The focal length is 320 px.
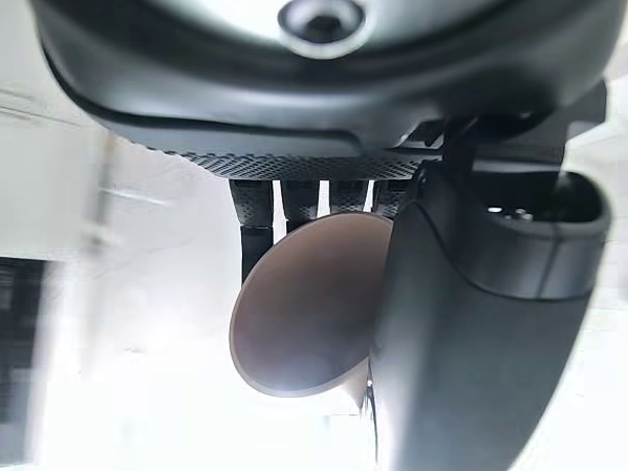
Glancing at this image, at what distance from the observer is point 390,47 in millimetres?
50

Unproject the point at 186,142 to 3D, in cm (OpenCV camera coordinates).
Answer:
(-2.7, -2.0, 7.0)

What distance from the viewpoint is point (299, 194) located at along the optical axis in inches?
6.49

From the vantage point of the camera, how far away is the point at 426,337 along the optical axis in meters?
0.06

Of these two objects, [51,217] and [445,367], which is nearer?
[445,367]

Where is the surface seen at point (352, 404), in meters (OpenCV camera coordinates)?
(0.013, 0.056, 0.104)

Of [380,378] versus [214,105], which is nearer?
[214,105]

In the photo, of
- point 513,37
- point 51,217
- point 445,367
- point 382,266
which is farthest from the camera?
point 51,217

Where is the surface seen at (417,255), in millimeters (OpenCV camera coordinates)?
(21, 4, 64)

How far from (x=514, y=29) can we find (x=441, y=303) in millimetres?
45

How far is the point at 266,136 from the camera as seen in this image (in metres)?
0.07

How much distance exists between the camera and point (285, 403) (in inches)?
4.18

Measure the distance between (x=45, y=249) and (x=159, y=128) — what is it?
1116mm

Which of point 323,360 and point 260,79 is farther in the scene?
point 323,360

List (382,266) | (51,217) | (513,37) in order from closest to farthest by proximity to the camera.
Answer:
(513,37) → (382,266) → (51,217)

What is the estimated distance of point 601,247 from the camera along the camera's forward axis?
0.163ft

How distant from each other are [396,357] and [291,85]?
61 mm

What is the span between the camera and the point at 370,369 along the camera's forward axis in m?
0.09

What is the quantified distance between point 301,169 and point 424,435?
0.271 feet

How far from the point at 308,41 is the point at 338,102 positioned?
1.1 centimetres

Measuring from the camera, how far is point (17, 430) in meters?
0.86

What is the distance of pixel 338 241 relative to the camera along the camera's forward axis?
0.502 feet

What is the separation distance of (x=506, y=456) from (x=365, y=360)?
4.3cm
